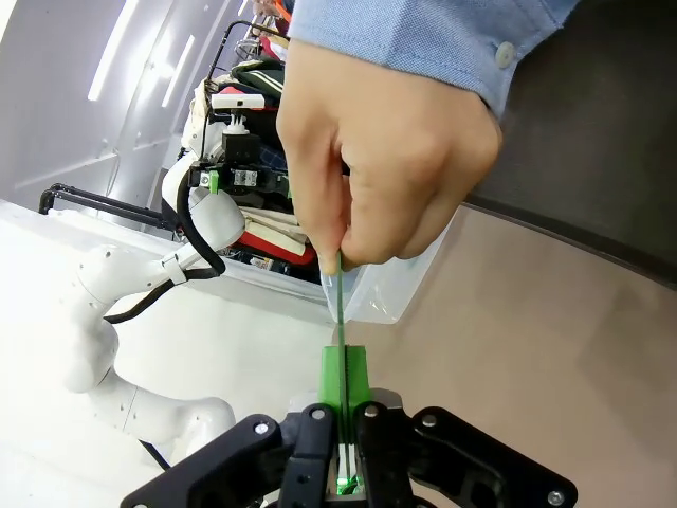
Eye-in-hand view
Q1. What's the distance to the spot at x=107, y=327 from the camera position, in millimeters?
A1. 662 millimeters

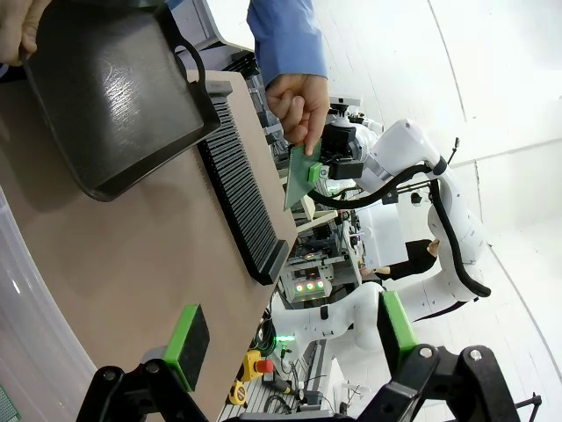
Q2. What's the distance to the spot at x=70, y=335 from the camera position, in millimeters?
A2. 202 millimeters

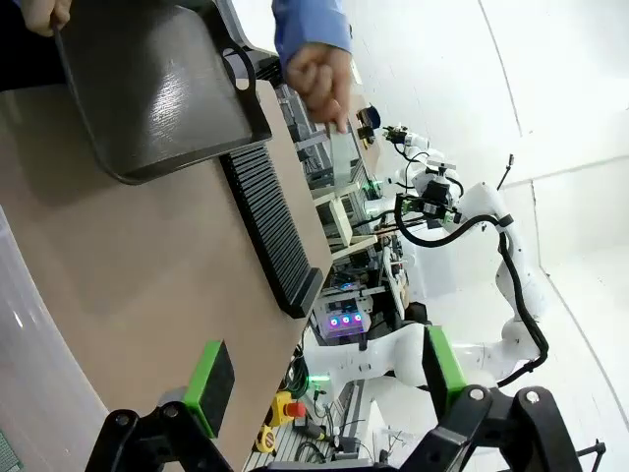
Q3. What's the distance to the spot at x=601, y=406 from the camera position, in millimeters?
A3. 2199 millimeters

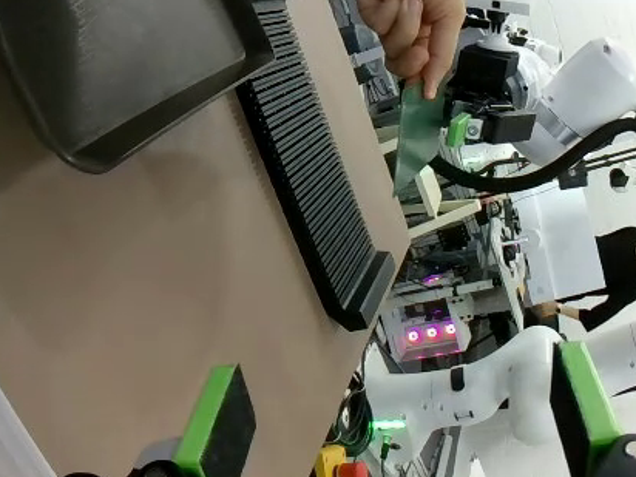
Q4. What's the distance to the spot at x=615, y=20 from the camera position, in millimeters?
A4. 3557 millimeters

